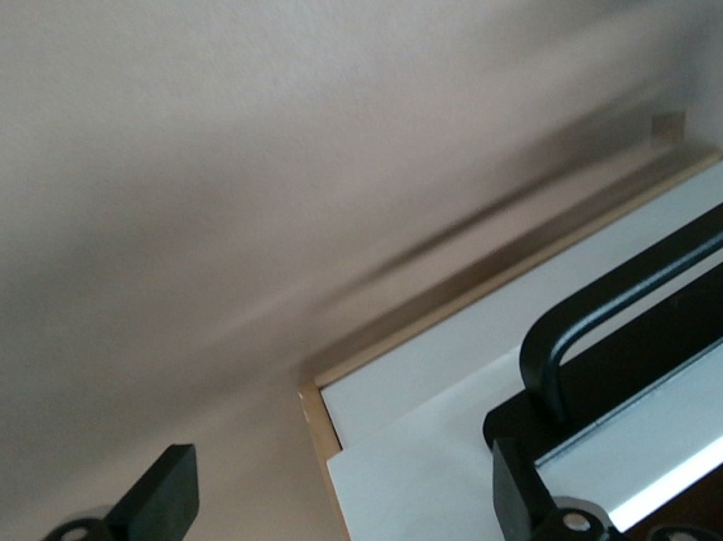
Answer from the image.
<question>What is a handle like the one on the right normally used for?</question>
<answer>Gripping to pull or lift something</answer>
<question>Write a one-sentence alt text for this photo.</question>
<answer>A tilted close-up shows a white surface with a tan edge and a black handle, beside a shadowed beige surface.</answer>
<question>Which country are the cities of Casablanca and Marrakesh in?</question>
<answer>Morocco</answer>
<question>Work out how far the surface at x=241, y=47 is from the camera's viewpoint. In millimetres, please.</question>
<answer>247 millimetres.</answer>
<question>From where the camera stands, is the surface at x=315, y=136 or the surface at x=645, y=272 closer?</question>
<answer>The surface at x=645, y=272.</answer>
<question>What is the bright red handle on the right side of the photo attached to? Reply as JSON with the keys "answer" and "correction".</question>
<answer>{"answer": "a dark backing plate", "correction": "The handle is black, not bright red."}</answer>
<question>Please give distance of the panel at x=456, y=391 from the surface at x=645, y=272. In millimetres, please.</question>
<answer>107 millimetres.</answer>
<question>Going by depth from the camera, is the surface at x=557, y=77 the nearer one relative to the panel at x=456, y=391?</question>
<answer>No.</answer>
